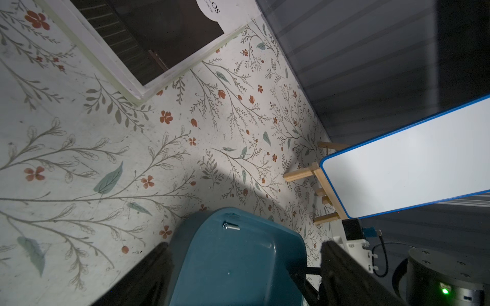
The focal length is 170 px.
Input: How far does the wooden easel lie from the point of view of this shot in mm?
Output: 381
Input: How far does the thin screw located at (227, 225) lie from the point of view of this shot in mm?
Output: 263
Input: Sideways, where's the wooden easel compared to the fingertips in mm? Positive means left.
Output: -180
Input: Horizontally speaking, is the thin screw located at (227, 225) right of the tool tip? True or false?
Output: false
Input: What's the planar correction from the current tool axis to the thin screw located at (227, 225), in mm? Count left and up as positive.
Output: [26, -124]
